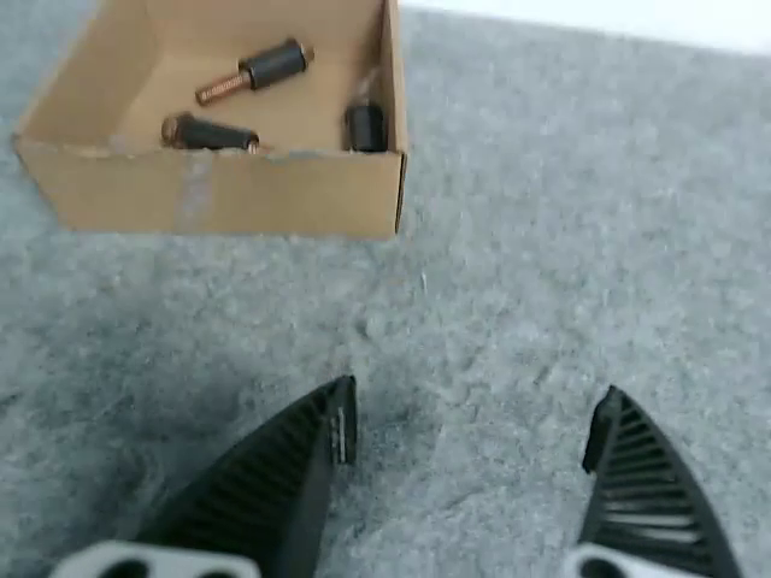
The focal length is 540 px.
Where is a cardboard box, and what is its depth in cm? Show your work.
Location: (295, 199)
Edge pixels: (23, 119), (405, 119)
Size in the image = 405 − 23 = 382 px
Real size ≈ 15.2 cm
Depth = focal length × real size ÷ size in the image = 540 × 15.2 ÷ 382 = 21.5 cm
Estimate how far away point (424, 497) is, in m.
0.180
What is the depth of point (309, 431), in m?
0.105
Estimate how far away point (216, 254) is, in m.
0.238
